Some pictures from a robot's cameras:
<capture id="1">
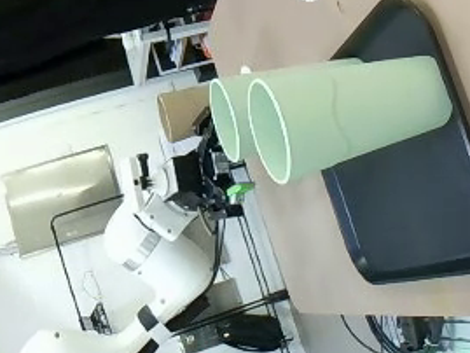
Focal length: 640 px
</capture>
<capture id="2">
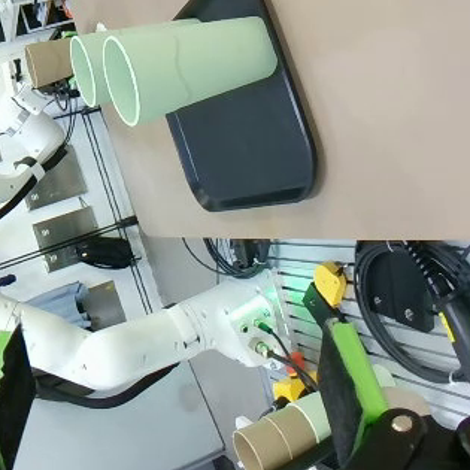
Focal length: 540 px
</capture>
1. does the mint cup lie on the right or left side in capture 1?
Right.
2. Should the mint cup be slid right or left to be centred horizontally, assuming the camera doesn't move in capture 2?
Right.
